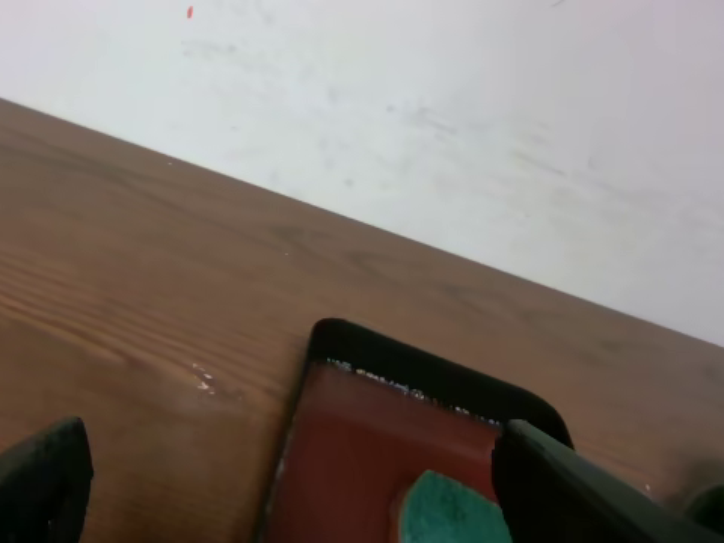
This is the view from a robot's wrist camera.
side-to-side offset of the dark green sponge at (448, 515) from fingertips
Round it.
Just about 8cm right.
I need the approach-axis distance from the fingertips to the dark green sponge at (448, 515). Round it.
About 10cm, forward only.
Tool frame: the dark green sponge at (448, 515)'s up/down offset from the tool axis? Round it.
15cm down.
